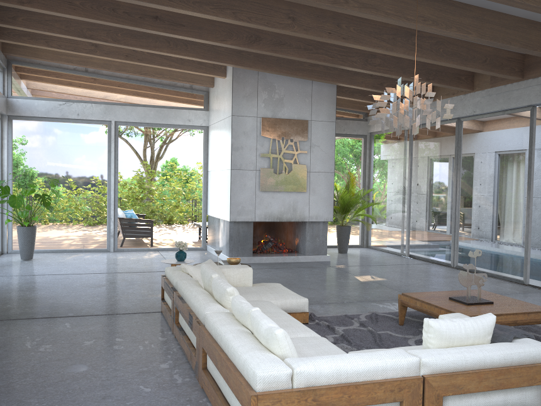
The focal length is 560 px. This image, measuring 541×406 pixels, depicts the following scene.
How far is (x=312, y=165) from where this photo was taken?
10.6m

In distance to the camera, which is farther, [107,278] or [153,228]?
[153,228]

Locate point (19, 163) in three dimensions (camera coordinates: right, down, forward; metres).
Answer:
(-4.91, -0.76, 11.03)

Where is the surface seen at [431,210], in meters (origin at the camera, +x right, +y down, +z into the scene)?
(3.18, 0.15, 10.93)

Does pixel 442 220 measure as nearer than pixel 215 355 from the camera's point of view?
No

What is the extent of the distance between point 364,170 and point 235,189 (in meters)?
4.26

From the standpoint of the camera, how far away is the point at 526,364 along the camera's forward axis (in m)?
3.27

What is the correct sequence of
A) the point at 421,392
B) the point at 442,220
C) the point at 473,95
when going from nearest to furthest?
1. the point at 421,392
2. the point at 473,95
3. the point at 442,220

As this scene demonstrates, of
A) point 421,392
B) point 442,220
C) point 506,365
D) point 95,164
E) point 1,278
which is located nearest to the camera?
point 421,392

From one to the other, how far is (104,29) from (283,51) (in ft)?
9.32

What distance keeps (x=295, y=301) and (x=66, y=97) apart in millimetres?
7660

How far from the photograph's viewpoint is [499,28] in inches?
269

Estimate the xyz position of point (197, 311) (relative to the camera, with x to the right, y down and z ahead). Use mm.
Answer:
(-566, 841, 4313)

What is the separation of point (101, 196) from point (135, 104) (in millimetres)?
2015

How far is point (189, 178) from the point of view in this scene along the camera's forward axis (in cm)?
1203

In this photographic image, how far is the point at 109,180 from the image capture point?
11507mm

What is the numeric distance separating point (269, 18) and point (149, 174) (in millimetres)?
5557

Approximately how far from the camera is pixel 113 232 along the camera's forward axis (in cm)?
1155

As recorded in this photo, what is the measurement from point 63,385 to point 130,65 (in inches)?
324

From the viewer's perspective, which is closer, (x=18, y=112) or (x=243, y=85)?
(x=243, y=85)

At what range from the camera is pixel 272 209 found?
10374 mm

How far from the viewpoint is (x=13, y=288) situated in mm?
7469

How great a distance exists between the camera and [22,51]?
1045cm
